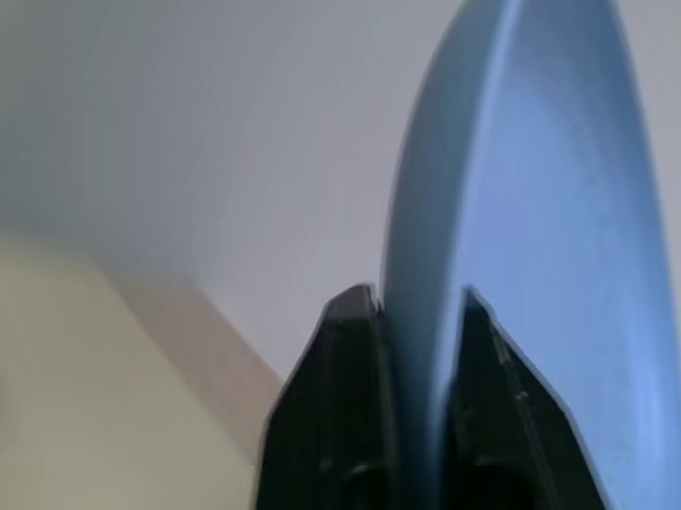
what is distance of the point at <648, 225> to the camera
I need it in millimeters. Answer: Roughly 216 mm.
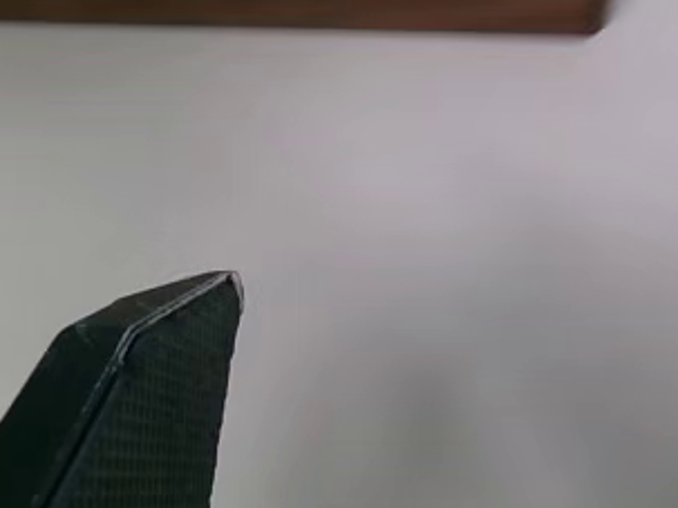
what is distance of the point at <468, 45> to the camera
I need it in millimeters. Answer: Roughly 211 mm.
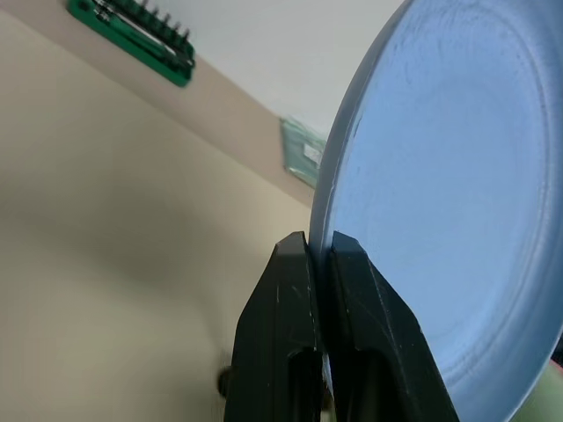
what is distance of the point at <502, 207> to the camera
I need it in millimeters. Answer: Roughly 174 mm.
